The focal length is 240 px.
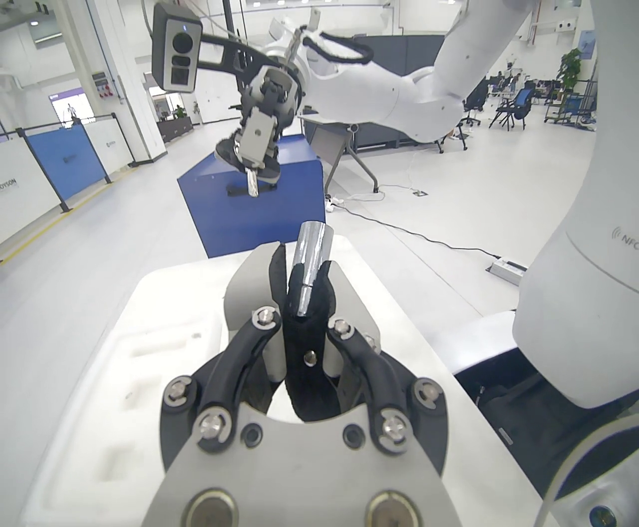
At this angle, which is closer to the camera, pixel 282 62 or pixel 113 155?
pixel 282 62

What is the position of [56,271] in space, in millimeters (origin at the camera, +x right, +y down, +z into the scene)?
(-2163, 32, 1940)

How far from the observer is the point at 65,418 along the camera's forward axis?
31.7 centimetres

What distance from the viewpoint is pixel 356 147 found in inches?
158.27

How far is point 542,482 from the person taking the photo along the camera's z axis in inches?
16.27

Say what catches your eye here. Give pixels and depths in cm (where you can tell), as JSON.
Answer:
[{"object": "key", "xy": [252, 182]}, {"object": "lock", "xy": [312, 259], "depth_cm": 12.6}]

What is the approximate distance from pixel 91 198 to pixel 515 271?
540.4cm

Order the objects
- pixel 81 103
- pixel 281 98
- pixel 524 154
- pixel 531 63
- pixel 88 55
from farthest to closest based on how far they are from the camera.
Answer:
pixel 531 63
pixel 81 103
pixel 88 55
pixel 524 154
pixel 281 98

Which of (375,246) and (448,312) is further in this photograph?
(375,246)

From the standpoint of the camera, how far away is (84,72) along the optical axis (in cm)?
385.4

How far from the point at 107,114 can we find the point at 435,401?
6.804 m

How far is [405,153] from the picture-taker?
12.608ft

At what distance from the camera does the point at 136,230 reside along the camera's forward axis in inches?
94.98

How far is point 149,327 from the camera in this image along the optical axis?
0.453 m

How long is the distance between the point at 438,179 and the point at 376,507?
3.324 meters

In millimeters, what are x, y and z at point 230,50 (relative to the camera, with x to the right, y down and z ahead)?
(-80, -231, 242)

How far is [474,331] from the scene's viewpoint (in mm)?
699

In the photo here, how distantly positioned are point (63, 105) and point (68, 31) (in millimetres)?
1491
